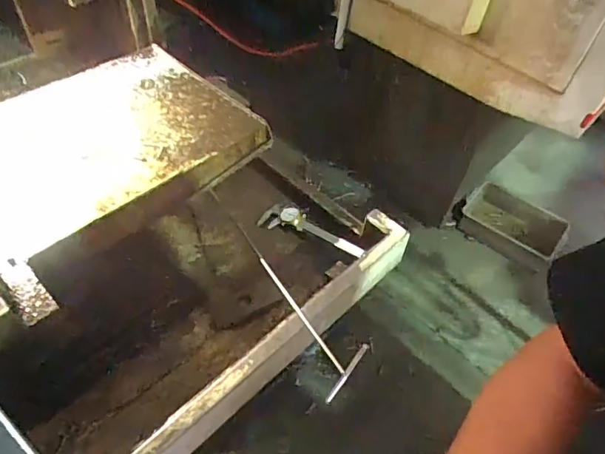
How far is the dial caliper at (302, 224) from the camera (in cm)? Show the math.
Edges: (259, 218), (365, 251)
Physical size ≈ 20.1 cm
Size in pixels = sqrt((365 - 259)^2 + (251 - 218)^2) = 111 px
Focal length ≈ 500 px
Distance from the camera = focal length * physical size / size in pixels = 500 * 20.1 / 111 = 90.5 cm
